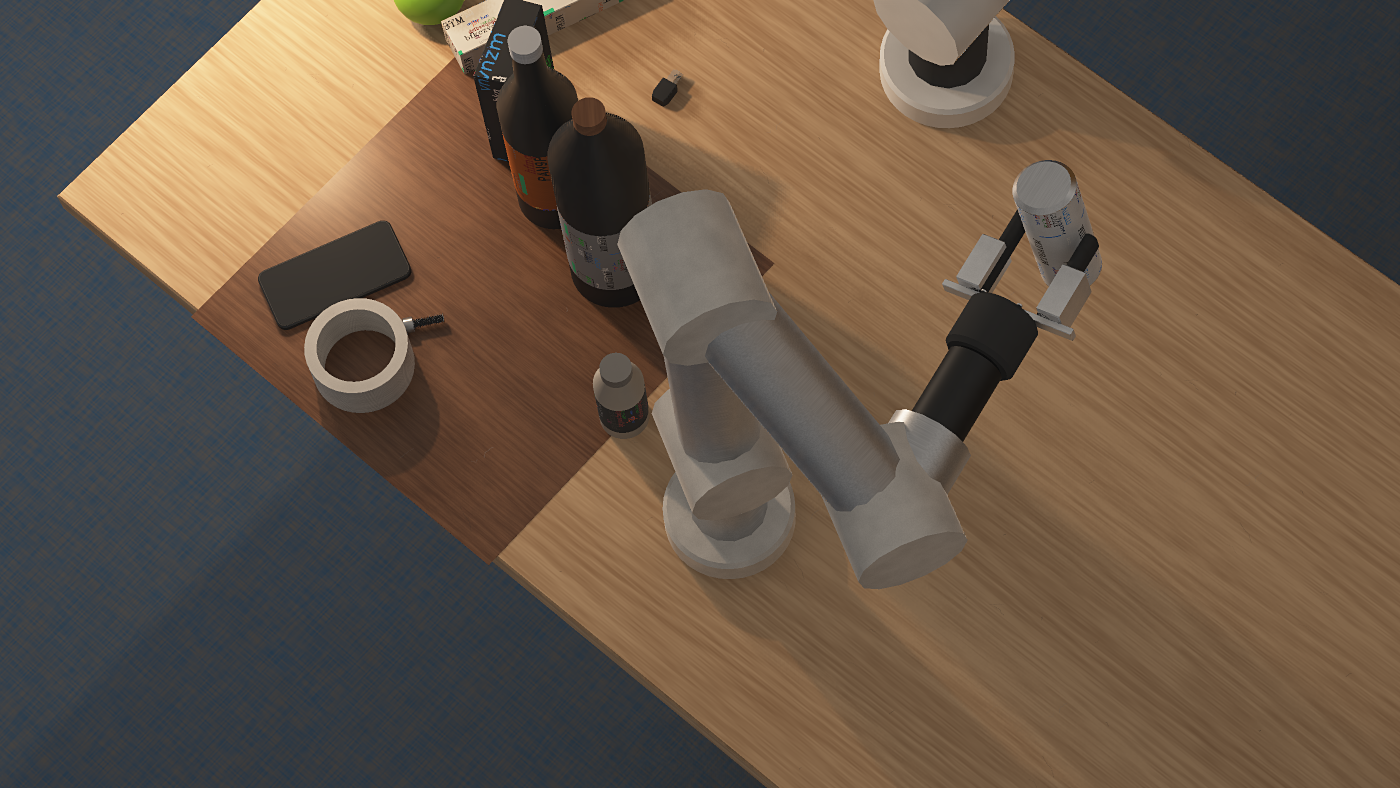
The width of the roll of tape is 0.10 meters.
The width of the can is 0.05 meters.
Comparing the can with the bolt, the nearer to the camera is the can.
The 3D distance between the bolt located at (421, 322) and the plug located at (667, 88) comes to 0.35 meters.
